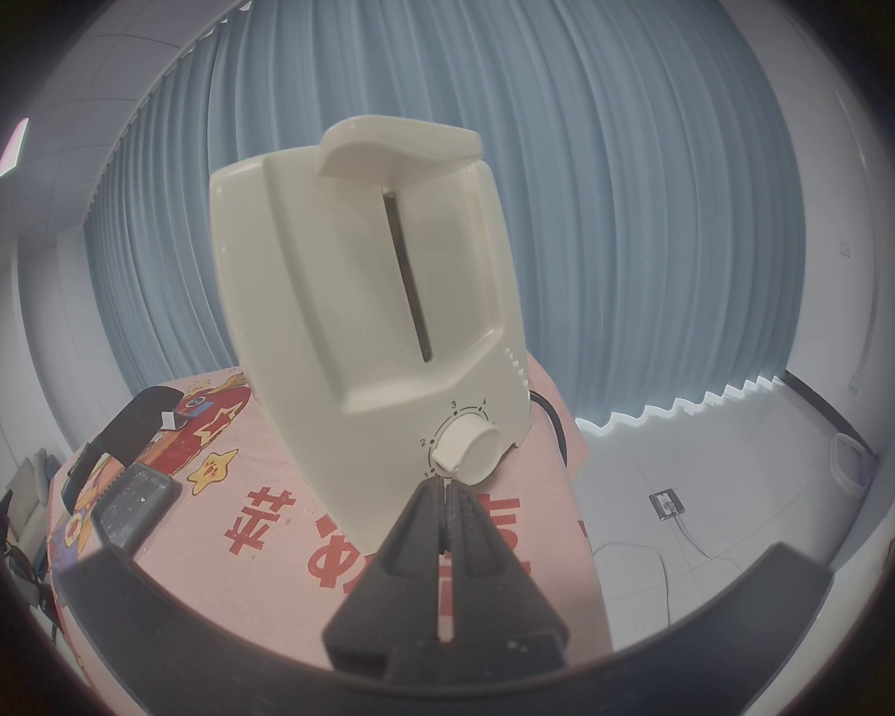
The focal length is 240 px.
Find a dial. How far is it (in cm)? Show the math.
Position in the image: (462, 443)
Edge pixels: (450, 477), (488, 420)
Size in pixels = sqrt((488 - 450)^2 + (477 - 420)^2) = 69 px
True size ≈ 2.8 cm
Distance from the camera = focal length * true size / size in pixels = 240 * 2.8 / 69 = 9.7 cm
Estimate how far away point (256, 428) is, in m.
0.213
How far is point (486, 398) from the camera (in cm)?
11.1
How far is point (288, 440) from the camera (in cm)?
6.2
